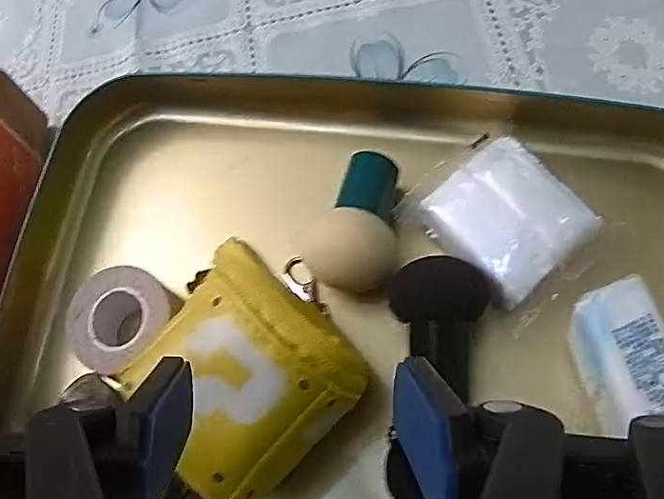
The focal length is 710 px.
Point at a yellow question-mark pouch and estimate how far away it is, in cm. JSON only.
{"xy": [258, 379], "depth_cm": 22.0}
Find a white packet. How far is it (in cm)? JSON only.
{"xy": [510, 217], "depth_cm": 26.4}
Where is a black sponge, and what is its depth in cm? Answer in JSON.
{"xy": [440, 290], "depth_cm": 25.9}
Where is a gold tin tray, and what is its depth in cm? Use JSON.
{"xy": [648, 150], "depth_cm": 27.9}
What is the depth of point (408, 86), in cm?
29.1
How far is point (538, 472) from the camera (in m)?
0.077
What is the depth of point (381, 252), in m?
0.272
